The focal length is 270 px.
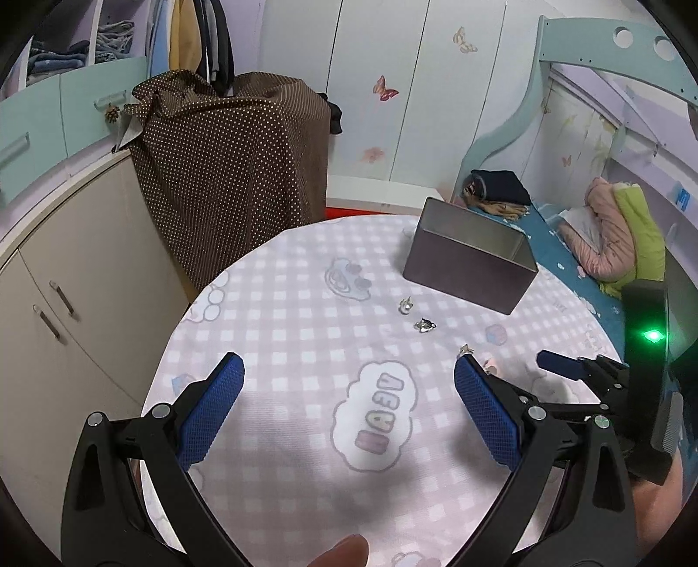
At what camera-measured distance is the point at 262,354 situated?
0.210 meters

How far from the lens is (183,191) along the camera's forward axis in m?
0.621

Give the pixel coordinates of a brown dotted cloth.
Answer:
(231, 175)

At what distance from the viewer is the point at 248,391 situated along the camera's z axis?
18.4 centimetres

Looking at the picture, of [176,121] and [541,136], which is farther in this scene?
[541,136]

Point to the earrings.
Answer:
[425,325]

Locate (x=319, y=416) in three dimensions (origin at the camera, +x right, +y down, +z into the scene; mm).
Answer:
(-22, 100, 179)

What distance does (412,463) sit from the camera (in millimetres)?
156

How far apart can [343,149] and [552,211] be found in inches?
51.19

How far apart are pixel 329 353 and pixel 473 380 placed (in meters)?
0.146

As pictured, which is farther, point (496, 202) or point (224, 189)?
point (496, 202)

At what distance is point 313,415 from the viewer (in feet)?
0.587

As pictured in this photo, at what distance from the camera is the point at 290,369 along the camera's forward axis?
205 mm

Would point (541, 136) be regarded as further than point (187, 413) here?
Yes

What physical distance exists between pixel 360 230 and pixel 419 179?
1.175 m

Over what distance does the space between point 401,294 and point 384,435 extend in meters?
0.154

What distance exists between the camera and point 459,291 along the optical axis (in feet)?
0.936

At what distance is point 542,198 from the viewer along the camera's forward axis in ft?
4.432

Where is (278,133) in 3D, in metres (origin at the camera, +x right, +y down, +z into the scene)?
(-0.161, -0.333, 0.525)
